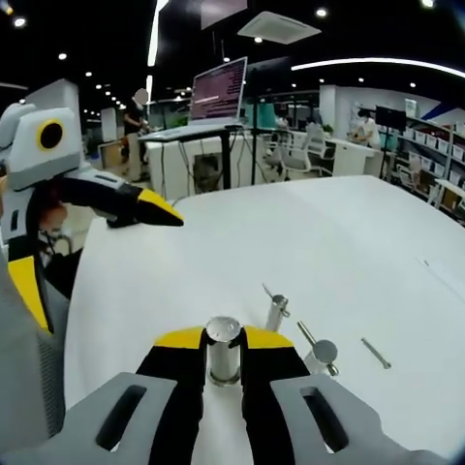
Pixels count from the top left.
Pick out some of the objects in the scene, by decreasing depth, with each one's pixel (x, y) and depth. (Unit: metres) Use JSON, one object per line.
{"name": "green plant", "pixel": [92, 141], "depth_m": 4.196}
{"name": "white office chair", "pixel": [296, 157], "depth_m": 2.088}
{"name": "black monitor", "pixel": [266, 77], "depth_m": 1.431}
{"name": "laptop", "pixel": [216, 97], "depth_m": 0.618}
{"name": "metal pin", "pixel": [332, 370], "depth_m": 0.098}

